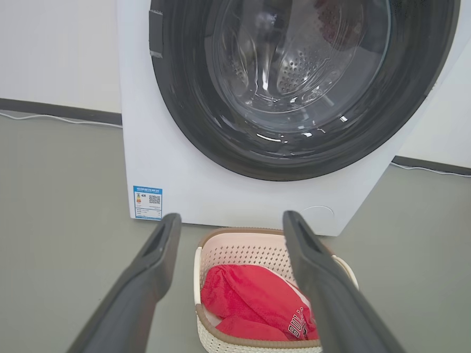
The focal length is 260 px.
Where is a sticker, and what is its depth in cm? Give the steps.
Location: (146, 195)
Edge pixels: (134, 202), (161, 203)
Apparent size = sqrt((161 - 134)^2 + (203 - 202)^2) = 27 px
Physical size ≈ 7.0 cm
Depth = focal length * physical size / apparent size = 260 * 7.0 / 27 = 67.4 cm
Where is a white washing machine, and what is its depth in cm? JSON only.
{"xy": [279, 87], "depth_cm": 52.2}
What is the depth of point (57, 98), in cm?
107.5
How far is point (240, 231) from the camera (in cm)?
58.0
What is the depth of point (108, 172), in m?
0.88
